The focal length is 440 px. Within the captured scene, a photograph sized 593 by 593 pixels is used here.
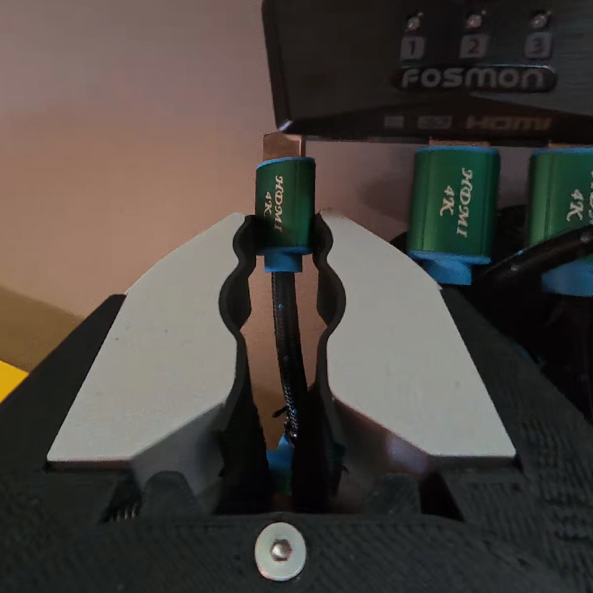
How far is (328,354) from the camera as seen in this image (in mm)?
81

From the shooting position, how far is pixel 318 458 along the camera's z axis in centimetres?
11.6

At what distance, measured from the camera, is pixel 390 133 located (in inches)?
4.09

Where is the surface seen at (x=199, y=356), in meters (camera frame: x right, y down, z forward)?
(-0.017, 0.010, 0.080)

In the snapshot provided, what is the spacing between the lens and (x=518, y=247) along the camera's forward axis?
0.427 ft

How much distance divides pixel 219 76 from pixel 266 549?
7.15 inches

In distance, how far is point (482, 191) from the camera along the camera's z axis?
101 mm

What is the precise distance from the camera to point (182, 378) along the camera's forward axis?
0.076 metres

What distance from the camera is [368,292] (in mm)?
94

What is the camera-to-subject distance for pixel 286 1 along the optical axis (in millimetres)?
100

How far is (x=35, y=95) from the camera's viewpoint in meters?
0.209

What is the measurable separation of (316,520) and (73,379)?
4.7cm

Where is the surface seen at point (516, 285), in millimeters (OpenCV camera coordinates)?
(52, -3, 105)

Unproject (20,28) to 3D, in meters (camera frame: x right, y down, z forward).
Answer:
(-0.138, -0.135, 0.203)
